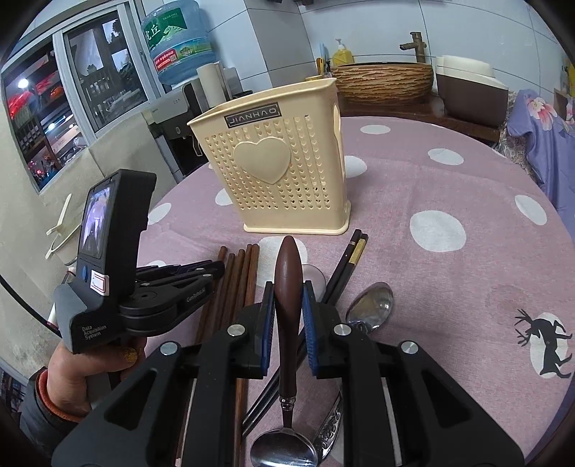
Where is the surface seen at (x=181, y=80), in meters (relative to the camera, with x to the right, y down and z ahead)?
(-0.432, -0.610, 0.659)

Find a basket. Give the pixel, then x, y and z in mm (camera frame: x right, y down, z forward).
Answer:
[385, 81], at (283, -441, 492)

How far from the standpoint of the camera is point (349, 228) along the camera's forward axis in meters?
0.240

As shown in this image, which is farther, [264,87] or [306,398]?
[264,87]

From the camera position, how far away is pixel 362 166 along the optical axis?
0.328 m

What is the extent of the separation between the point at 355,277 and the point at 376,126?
1.358ft

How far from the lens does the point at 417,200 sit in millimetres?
243

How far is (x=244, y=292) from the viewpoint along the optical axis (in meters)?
0.210

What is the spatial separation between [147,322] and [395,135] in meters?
0.497

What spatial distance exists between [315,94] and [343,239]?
5.83 inches

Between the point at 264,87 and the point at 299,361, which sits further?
the point at 264,87

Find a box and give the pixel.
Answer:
(471, 93)

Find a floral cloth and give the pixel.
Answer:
(546, 144)

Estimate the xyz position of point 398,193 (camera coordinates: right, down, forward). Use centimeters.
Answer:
(14.2, -4.9, 26.0)

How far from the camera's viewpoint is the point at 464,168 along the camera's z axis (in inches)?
10.35

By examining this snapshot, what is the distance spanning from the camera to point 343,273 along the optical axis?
195mm

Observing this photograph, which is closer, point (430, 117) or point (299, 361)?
point (299, 361)

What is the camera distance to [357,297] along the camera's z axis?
0.177m

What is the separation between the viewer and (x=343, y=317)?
0.169 meters

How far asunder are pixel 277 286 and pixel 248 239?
16.2 centimetres

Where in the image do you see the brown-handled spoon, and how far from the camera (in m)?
(288, 273), 0.115 m
